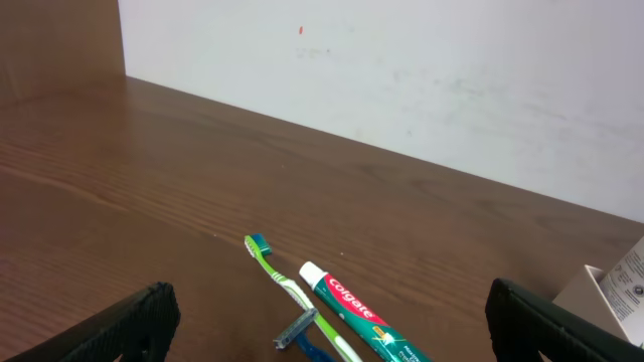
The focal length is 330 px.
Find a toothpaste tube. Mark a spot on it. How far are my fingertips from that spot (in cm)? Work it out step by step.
Where the fingertips would meet: pixel (321, 297), depth ≈ 9.5 cm
Toothpaste tube: pixel (392, 347), depth ≈ 25.8 cm
Forward = object depth - fingertip depth = 25.8 - 9.5 = 16.3 cm
Right of the fingertips ≈ 5.5 cm
Down from the fingertips ≈ 9.8 cm
Distance = √(forward² + right² + down²) = √(16.3² + 5.5² + 9.8²) = 19.8 cm
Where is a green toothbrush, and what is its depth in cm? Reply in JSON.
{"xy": [258, 246], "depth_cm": 32.7}
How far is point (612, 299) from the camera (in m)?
0.253
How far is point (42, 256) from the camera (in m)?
0.280
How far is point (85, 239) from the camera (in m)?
0.305
